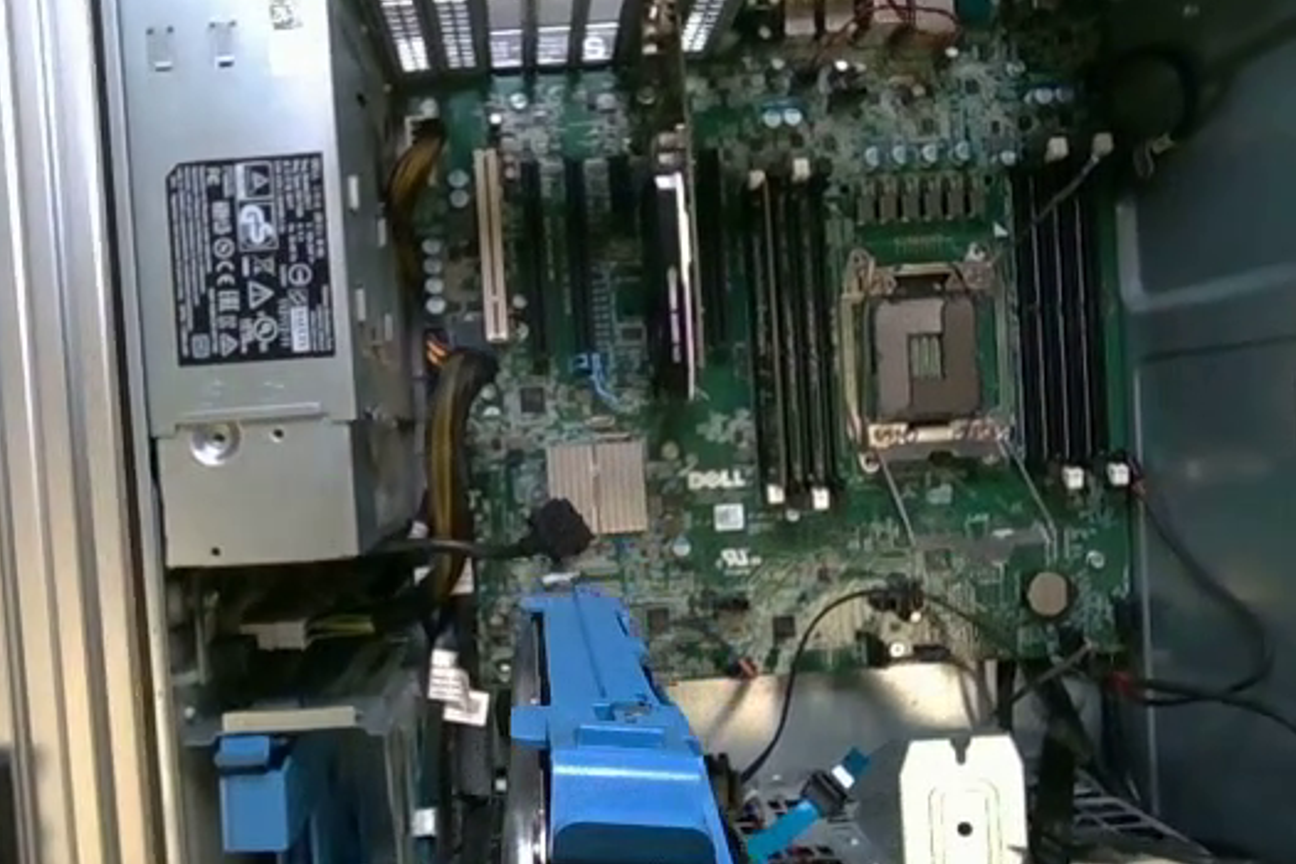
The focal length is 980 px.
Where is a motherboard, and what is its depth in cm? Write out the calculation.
Position in the image: (833, 383)
Edges: (753, 9), (796, 638)
Size in pixels = sqrt((796 - 753)^2 + (638 - 9)^2) = 630 px
True size: about 29.1 cm
Depth = focal length * true size / size in pixels = 980 * 29.1 / 630 = 45.3 cm
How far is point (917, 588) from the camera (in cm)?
44.8
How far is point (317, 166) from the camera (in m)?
0.306
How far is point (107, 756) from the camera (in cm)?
48.6
